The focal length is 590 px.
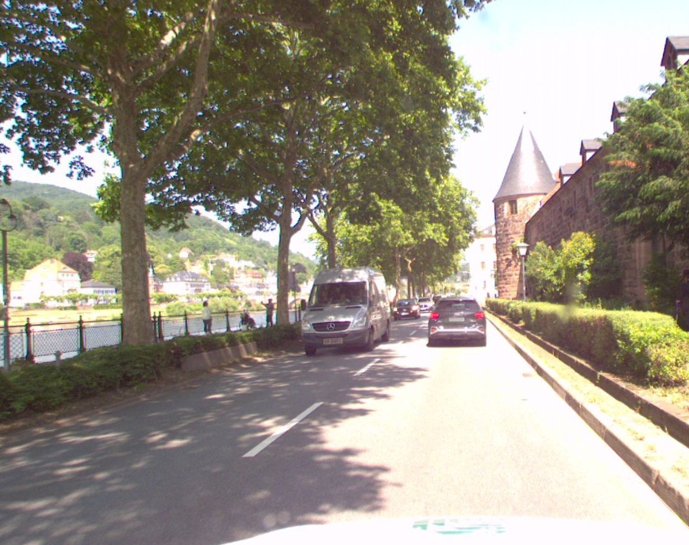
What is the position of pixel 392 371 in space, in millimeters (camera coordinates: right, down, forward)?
(1021, 2020, 12169)

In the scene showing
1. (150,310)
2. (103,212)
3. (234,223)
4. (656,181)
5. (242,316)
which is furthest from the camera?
(234,223)

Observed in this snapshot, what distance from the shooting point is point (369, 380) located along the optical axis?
35.4ft

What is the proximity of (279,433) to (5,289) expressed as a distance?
9.92 meters

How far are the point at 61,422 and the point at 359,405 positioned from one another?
4222mm

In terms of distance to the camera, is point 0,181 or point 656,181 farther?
point 0,181

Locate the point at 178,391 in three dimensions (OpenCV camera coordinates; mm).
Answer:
(-3042, 2249, 11857)

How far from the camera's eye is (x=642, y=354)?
23.5 feet

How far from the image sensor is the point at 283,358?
56.6 feet

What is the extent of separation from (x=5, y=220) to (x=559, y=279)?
28.9 metres

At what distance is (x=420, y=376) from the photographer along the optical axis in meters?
11.1

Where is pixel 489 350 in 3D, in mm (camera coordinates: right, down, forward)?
(4055, 2155, 15967)

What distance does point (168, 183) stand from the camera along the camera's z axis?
2893cm

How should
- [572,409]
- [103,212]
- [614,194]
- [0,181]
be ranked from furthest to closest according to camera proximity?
[103,212]
[0,181]
[614,194]
[572,409]

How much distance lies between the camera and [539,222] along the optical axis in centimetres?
5329

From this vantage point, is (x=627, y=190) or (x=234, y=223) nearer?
(x=627, y=190)

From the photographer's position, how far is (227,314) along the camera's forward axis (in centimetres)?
3414

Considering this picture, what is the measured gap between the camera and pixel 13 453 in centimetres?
737

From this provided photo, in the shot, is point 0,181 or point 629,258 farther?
point 629,258

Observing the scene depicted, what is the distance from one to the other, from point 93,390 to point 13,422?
1.79 metres

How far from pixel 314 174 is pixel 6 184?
1749cm

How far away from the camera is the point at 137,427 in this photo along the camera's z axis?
8339 millimetres

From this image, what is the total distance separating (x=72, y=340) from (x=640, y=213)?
1709 centimetres
